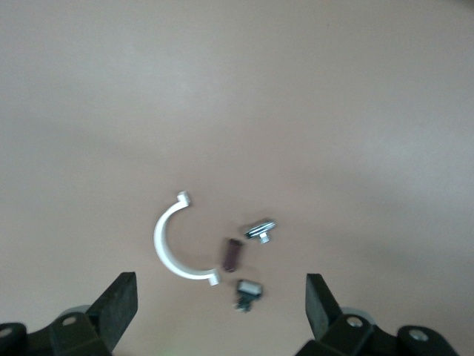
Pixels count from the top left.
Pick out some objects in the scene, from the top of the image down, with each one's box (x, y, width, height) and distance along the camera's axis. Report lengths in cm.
- white curved handle: [154, 191, 66, 95], 58.3 cm
- silver metal T-shaped part: [244, 219, 32, 25], 55.6 cm
- dark brown cylinder: [222, 239, 22, 33], 56.9 cm
- black and silver connector: [236, 280, 27, 32], 57.1 cm

